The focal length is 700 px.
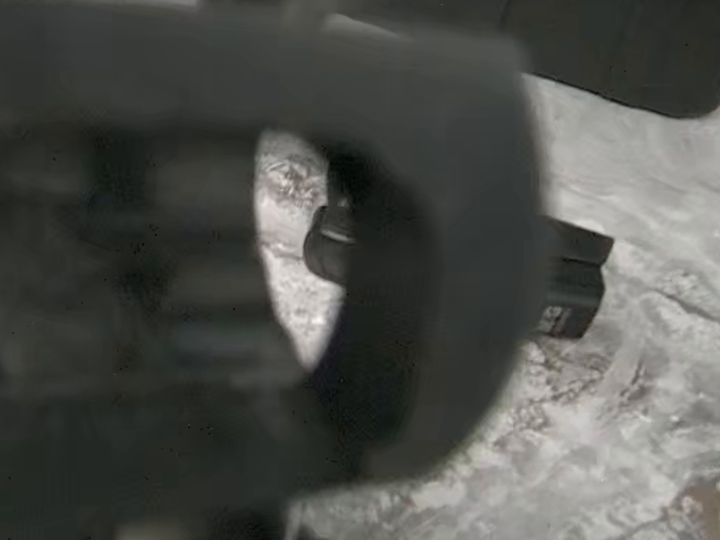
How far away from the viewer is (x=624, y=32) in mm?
405

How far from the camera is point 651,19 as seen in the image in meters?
0.396

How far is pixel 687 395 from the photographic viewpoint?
1.033 ft

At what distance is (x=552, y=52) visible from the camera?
0.428 metres

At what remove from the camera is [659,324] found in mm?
337

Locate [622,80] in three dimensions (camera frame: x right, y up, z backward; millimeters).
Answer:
(122, 92, -425)

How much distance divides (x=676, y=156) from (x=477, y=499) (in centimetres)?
22.2

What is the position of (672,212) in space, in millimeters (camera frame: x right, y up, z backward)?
(127, 27, -387)

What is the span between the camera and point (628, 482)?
28.5cm

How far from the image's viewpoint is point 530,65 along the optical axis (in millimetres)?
439

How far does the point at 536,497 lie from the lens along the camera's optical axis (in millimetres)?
273

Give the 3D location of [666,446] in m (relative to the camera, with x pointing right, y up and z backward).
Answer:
(0.092, -0.052, -0.298)

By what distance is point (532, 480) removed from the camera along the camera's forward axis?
277mm
